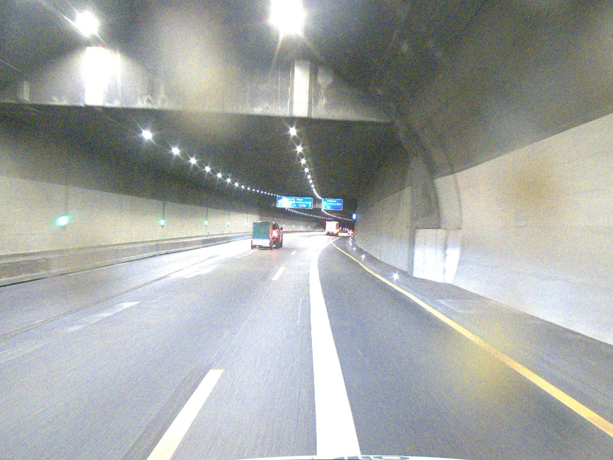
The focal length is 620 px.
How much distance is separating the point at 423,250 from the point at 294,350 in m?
12.3

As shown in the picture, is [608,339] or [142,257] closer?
[608,339]

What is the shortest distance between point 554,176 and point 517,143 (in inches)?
57.5

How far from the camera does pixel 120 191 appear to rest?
129 ft

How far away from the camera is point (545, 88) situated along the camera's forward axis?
9837mm

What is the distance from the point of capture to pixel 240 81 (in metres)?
21.1

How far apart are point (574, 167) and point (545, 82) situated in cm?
139

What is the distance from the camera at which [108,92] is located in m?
21.1

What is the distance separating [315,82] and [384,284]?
7433 mm

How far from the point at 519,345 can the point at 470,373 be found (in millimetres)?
1523

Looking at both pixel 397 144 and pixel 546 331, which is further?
pixel 397 144

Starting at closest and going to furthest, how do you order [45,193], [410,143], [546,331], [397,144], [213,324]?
[546,331] < [213,324] < [410,143] < [397,144] < [45,193]

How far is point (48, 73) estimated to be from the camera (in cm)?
2106

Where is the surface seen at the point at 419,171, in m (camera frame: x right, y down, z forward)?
(3.69, -1.83, 20.14)

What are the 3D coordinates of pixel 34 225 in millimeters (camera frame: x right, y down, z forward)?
(-11803, -189, 27320)

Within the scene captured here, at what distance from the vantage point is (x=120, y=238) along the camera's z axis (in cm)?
3968

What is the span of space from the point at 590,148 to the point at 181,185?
165ft

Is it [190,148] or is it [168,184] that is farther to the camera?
[168,184]

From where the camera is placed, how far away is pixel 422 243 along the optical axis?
19.5 meters

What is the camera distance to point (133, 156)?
36.9m

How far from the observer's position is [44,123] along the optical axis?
25343 mm

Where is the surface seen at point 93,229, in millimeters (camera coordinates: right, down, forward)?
(-11759, -62, 34629)

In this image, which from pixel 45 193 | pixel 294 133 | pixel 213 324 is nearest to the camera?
pixel 213 324
